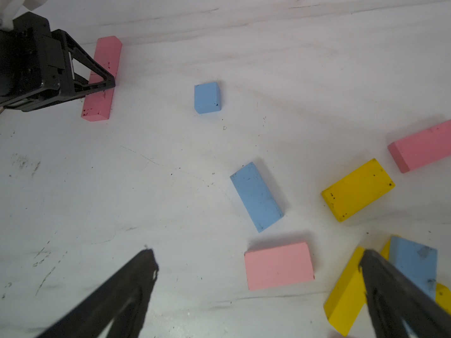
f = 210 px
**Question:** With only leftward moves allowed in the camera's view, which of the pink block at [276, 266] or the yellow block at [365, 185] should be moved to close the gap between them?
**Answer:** The yellow block

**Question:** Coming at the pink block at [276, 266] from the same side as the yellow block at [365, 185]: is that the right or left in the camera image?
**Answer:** Right

